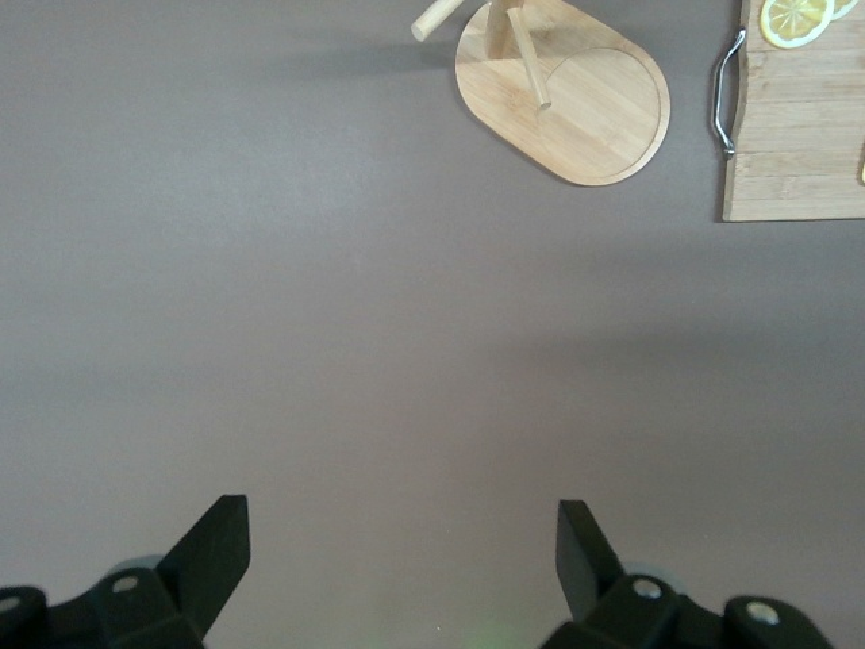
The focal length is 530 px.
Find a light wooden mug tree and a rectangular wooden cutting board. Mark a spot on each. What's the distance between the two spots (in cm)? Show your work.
Light wooden mug tree: at (568, 88), depth ≈ 50.5 cm
Rectangular wooden cutting board: at (799, 122), depth ≈ 49.7 cm
Difference in the image plane ≈ 22.3 cm
Depth difference = 50.5 - 49.7 = 0.8 cm
Distance = √(difference in the image plane² + depth difference²) = √(22.3² + 0.8²) = 22.3 cm
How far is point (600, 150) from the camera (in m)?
0.517
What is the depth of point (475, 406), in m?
0.587
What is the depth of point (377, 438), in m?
0.599
